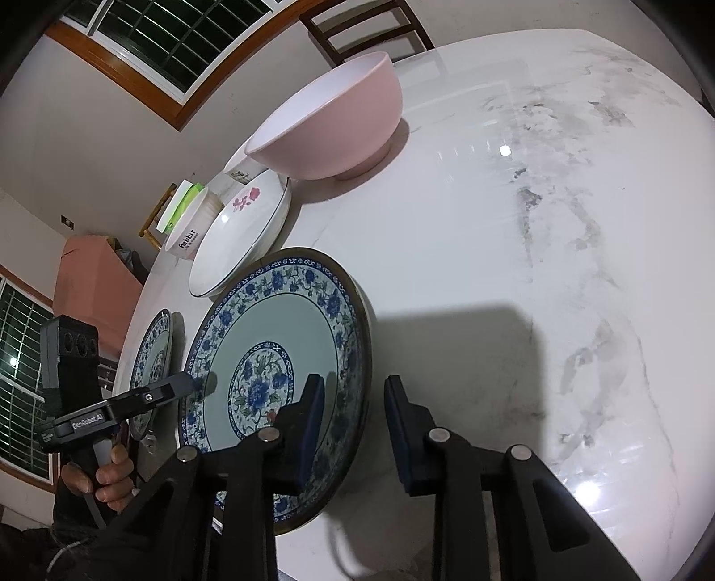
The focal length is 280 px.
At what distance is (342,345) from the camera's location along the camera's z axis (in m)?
0.141

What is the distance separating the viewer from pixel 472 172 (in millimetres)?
156

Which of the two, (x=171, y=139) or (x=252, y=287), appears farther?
(x=171, y=139)

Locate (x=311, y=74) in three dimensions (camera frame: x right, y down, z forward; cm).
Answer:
(-16.7, -94.7, 79.5)

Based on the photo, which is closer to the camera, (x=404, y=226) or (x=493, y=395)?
(x=493, y=395)

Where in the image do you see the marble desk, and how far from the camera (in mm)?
[514,268], 117 mm

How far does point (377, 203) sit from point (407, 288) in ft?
0.273

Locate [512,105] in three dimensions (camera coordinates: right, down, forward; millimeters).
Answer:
(140, -179, 160)

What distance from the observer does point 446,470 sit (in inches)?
2.37

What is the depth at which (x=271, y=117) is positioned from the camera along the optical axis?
227 millimetres

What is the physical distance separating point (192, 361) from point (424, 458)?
226 mm

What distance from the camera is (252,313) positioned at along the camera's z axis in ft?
0.690

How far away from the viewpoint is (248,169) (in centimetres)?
29.3

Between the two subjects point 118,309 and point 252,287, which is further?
point 118,309

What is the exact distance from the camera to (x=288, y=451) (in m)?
0.072

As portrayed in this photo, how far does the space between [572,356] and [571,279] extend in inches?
1.44

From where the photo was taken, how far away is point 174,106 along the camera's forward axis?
864mm

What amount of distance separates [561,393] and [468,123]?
0.216 meters
